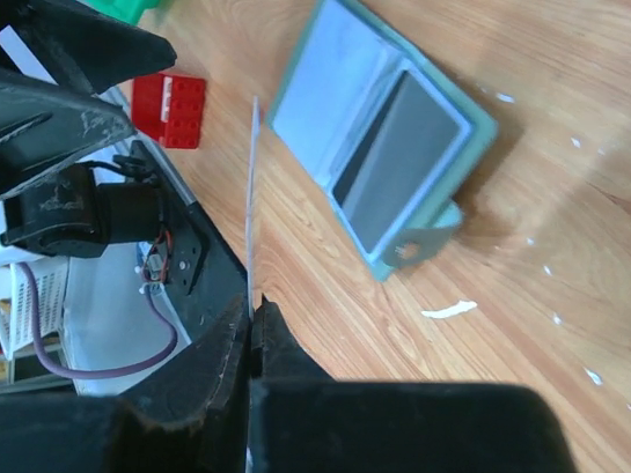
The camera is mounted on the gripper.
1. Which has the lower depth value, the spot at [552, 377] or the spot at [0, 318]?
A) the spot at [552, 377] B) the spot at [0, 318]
A
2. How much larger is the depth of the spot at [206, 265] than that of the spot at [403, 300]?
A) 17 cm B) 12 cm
A
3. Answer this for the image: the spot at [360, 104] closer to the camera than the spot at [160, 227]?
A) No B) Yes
B
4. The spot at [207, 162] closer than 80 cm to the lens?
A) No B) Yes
B
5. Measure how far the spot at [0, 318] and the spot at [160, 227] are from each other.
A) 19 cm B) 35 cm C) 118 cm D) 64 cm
D
